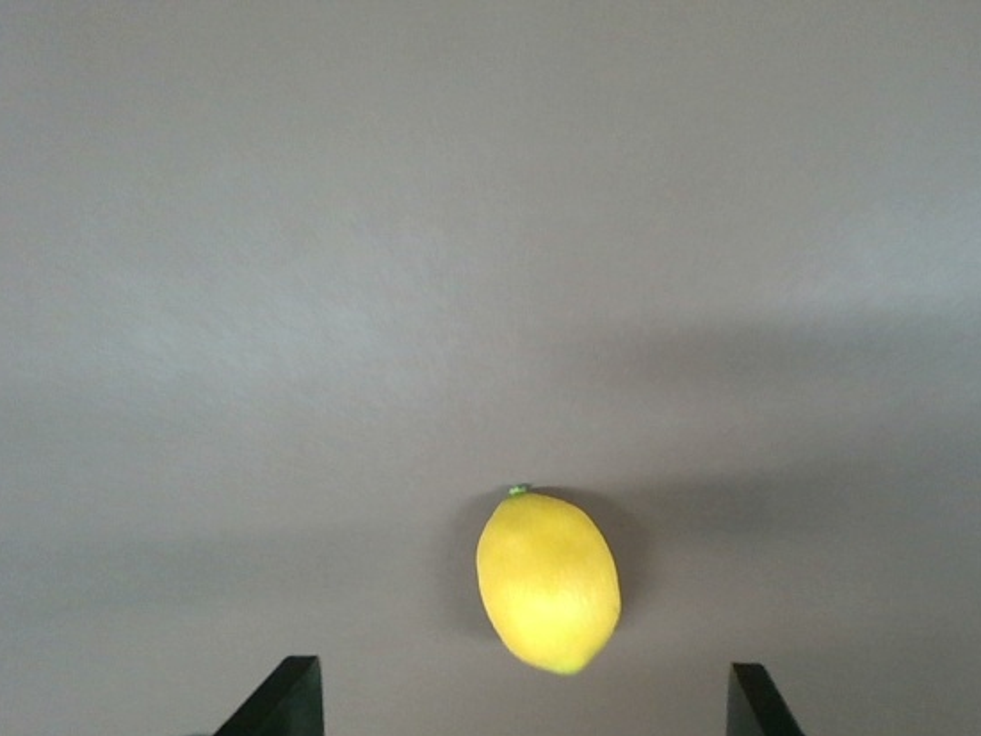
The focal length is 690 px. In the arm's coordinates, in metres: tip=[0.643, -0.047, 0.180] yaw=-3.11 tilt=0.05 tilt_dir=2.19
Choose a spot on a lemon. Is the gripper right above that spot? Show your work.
Lemon: pixel (547, 569)
Spot straight below the gripper: (537, 545)
Gap right in the image: about 0.005 m
Gap up in the image: about -0.009 m
Image right, in the arm's axes = (cos(yaw), sin(yaw)) = (cos(-3.11), sin(-3.11)) = (-1.000, -0.032)
Image up, in the arm's axes = (-sin(yaw), cos(yaw)) = (0.032, -1.000)
Move = gap right * image right + gap up * image up = 0.005 * (-1.000, -0.032) + (-0.009) * (0.032, -1.000) = (-0.005, 0.009) m
New position = tip + move = (0.643, -0.047) + (-0.005, 0.009) = (0.638, -0.038) m
Distance to move = sqrt((-0.005)^2 + 0.009^2) = 0.010 m
Lined up (within 0.02 m)? 0.010 < 0.02, so yes
